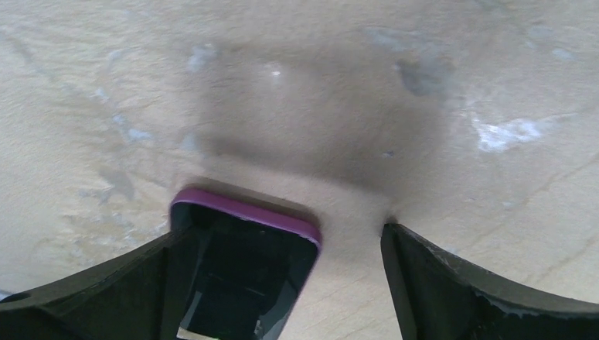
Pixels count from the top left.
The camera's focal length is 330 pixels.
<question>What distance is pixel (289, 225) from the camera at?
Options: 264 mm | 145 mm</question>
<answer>145 mm</answer>
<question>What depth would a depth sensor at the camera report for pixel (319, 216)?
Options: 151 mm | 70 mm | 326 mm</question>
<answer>151 mm</answer>
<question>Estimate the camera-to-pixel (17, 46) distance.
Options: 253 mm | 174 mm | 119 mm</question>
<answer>119 mm</answer>
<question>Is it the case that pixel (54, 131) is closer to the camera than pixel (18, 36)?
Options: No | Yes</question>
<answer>No</answer>
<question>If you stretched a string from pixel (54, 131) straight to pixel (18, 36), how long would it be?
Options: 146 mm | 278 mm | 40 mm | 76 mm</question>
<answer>40 mm</answer>
